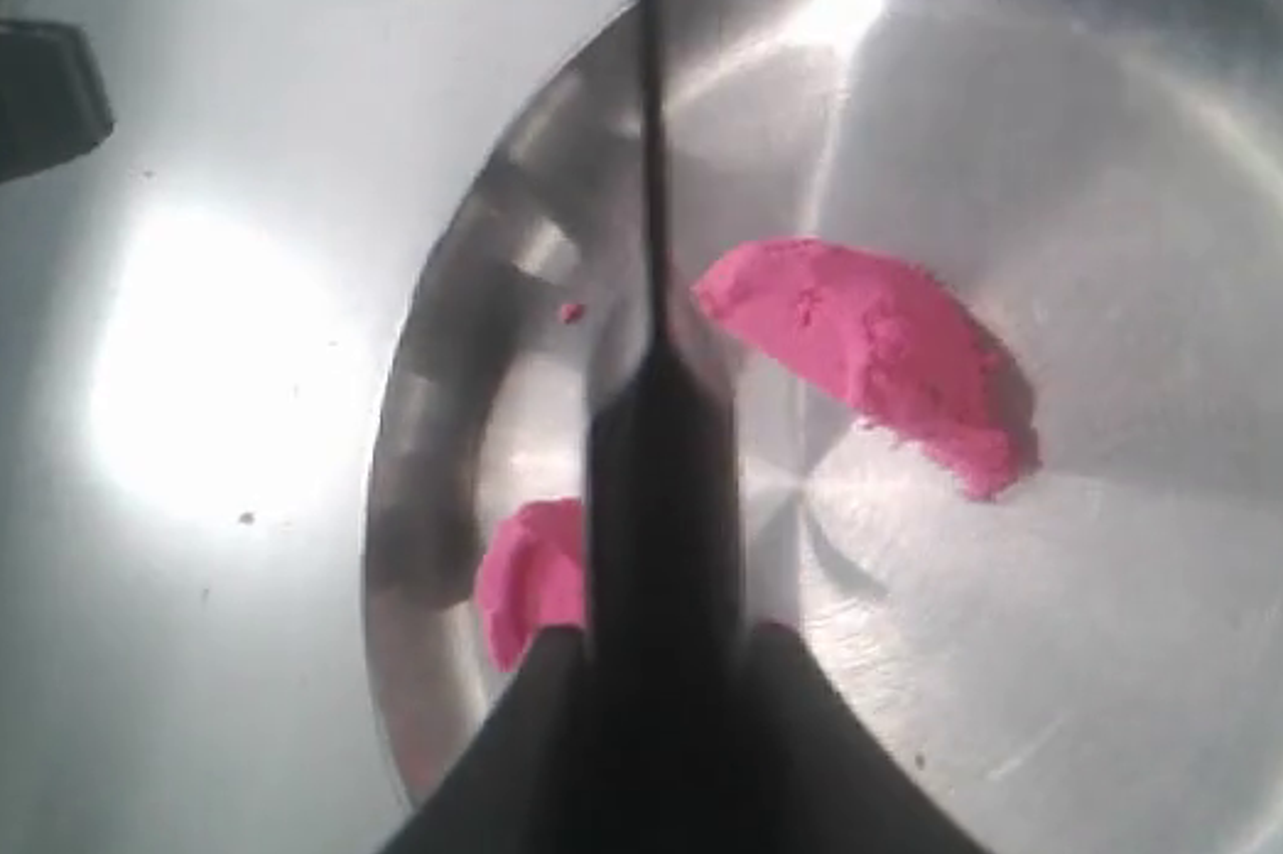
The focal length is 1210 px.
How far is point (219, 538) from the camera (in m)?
0.413
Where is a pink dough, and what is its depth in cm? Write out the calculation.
Pixel: (862, 325)
Edge pixels: (842, 400), (929, 275)
Apparent span = sqrt((929 - 842)**2 + (400 - 275)**2) = 152 px
Real span ~ 3.4 cm
Depth = focal length * real span / apparent span = 1210 * 3.4 / 152 = 27.1 cm
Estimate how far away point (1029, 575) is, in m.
0.228
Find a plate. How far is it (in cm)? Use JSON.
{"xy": [1139, 663], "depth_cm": 21.2}
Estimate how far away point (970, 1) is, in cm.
26.0
